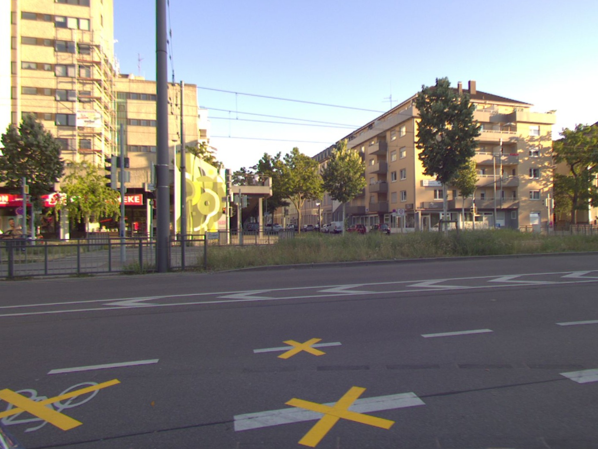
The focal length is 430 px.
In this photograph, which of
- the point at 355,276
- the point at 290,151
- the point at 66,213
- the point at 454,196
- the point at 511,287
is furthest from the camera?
the point at 454,196

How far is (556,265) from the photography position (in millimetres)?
11397

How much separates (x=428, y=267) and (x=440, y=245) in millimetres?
3188

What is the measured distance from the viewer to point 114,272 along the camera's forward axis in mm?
11445

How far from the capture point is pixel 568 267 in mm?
11062

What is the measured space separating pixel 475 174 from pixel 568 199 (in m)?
41.9

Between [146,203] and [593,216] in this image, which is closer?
[146,203]

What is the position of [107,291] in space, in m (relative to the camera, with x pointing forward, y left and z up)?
(9.33, 3.91, -1.32)

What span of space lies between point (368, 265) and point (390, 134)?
4849cm

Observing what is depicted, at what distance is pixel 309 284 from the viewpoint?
30.7 feet

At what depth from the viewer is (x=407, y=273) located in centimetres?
1061

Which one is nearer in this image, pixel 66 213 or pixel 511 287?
pixel 511 287

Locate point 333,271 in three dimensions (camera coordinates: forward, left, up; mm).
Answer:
(11391, -936, -1204)

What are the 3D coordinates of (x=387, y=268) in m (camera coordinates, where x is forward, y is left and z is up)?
(11.88, -2.49, -1.18)

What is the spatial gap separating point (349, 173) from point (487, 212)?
3503 centimetres

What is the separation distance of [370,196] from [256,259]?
53734mm

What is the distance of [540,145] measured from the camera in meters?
54.0

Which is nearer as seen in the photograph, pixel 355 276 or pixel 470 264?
pixel 355 276

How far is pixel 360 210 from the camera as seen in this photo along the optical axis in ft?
222

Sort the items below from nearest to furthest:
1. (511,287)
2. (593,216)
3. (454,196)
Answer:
(511,287)
(454,196)
(593,216)

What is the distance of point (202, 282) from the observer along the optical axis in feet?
33.0

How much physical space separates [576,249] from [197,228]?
113 feet

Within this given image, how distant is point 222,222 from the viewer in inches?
1717
